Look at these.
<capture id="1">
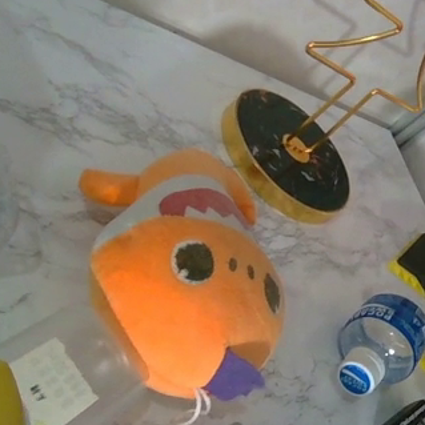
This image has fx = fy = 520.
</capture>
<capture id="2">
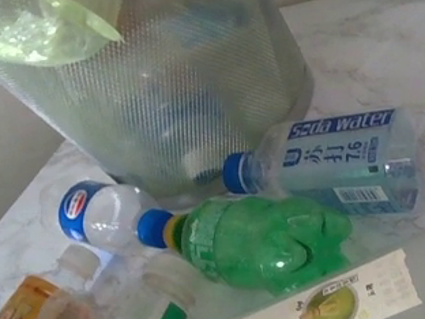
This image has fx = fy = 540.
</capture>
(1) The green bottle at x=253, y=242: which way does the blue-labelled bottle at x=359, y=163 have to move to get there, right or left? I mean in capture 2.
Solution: Left
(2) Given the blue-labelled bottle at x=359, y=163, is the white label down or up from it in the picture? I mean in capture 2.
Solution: Down
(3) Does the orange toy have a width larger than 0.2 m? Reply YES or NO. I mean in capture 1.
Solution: NO
